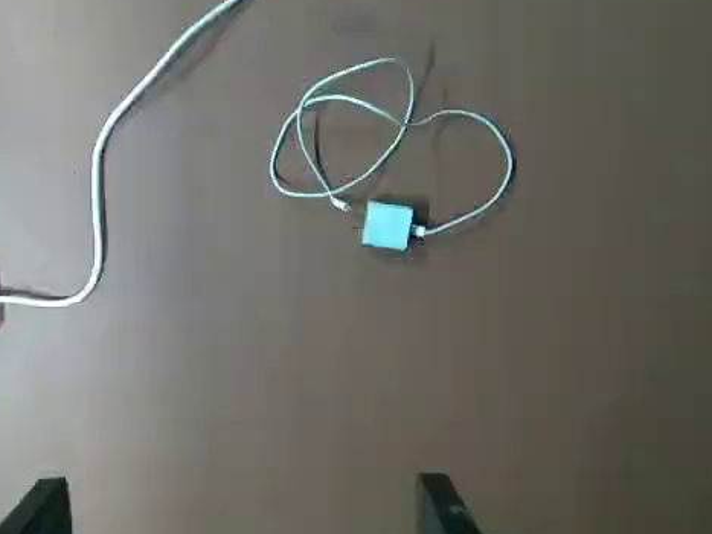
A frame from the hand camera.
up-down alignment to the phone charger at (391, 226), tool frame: Up 52 mm.
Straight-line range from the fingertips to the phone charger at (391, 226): 442 mm.
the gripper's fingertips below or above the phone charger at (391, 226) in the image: Below.
